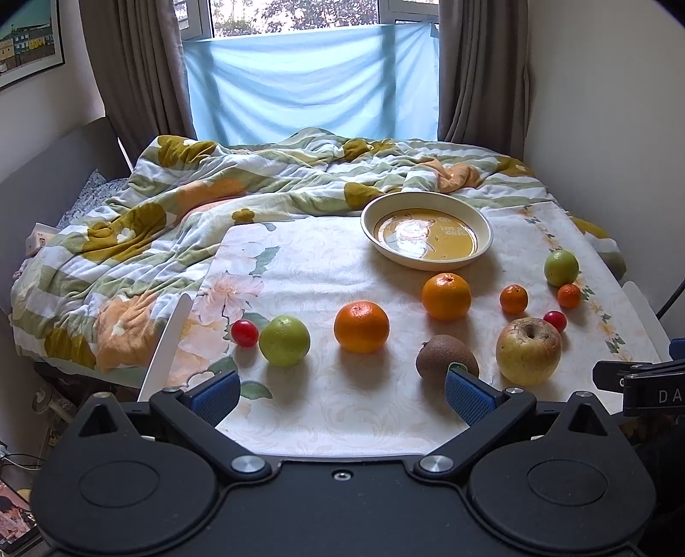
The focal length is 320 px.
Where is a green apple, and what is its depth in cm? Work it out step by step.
Location: (284, 339)
Edges: (267, 359), (303, 323)
Apparent span = √((303 − 267)² + (359 − 323)²) = 51 px
True span ≈ 5.1 cm
Depth = focal length × true span / apparent span = 320 × 5.1 / 51 = 32.0 cm
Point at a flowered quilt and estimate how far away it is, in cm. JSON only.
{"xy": [93, 302], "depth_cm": 68.0}
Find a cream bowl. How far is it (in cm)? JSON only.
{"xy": [388, 204], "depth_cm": 51.2}
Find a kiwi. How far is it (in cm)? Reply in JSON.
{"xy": [441, 351], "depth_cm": 28.6}
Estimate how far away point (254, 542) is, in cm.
4.0
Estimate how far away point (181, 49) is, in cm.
100.8
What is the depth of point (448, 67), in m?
1.146
